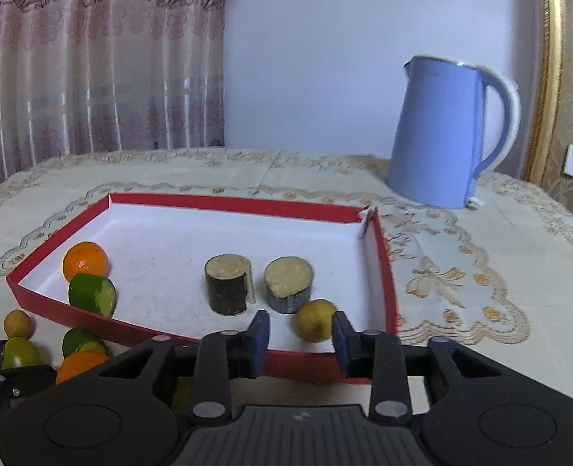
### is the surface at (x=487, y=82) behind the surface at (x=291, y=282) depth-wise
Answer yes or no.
yes

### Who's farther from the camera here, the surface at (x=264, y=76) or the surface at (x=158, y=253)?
the surface at (x=264, y=76)

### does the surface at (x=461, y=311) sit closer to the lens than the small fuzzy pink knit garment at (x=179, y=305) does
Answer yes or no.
I can't spot any small fuzzy pink knit garment.

